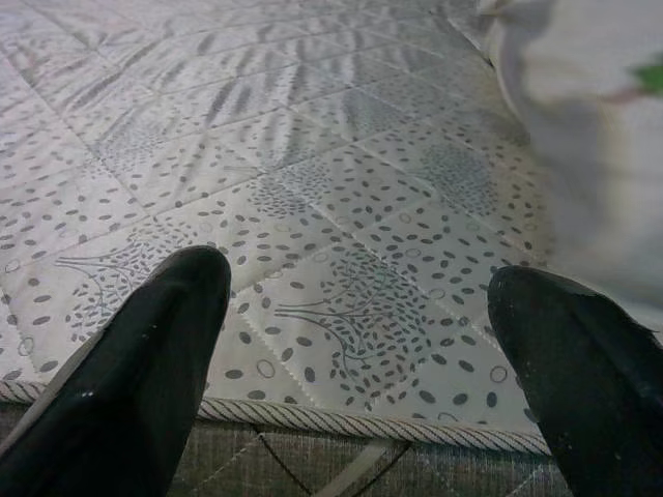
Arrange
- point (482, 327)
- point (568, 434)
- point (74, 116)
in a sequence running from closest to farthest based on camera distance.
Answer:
point (568, 434)
point (482, 327)
point (74, 116)

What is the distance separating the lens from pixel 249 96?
1.533 feet

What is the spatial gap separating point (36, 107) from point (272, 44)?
320 mm

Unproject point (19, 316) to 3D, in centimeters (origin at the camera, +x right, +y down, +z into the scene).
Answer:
(-17.8, 3.9, 23.7)

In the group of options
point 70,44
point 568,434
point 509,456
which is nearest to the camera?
point 568,434

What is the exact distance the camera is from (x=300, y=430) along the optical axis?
0.201m

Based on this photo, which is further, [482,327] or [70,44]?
[70,44]

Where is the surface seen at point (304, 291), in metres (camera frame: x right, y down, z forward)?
(-0.018, 0.027, 0.260)

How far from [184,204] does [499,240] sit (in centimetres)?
23.7

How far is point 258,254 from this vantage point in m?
0.283

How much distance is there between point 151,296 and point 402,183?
0.302m

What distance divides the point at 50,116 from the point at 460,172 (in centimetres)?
40.1

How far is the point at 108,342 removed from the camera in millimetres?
63

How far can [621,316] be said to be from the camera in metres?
0.069

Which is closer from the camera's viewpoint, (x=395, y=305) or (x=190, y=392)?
(x=190, y=392)

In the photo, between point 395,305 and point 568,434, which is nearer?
point 568,434

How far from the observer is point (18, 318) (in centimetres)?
23.7

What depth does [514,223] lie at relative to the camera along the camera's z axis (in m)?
0.329

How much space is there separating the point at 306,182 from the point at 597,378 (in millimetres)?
299

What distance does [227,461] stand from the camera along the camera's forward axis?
20.3 cm

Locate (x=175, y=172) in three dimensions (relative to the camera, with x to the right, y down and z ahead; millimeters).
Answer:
(-132, -62, 350)

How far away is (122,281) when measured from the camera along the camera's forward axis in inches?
10.22
